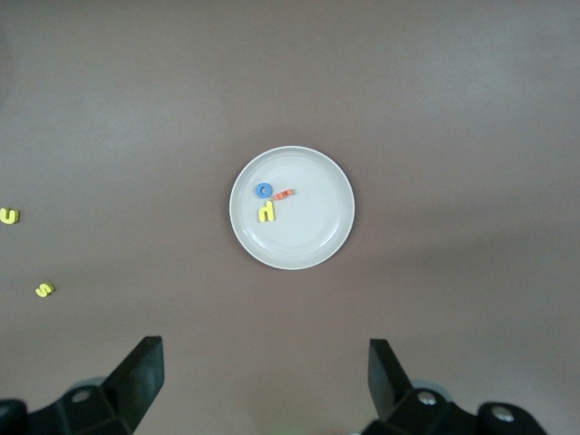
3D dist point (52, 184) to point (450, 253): 0.674 m
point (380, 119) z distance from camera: 0.555 m
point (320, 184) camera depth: 0.567 m
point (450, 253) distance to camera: 0.596 m
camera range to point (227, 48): 0.533 m
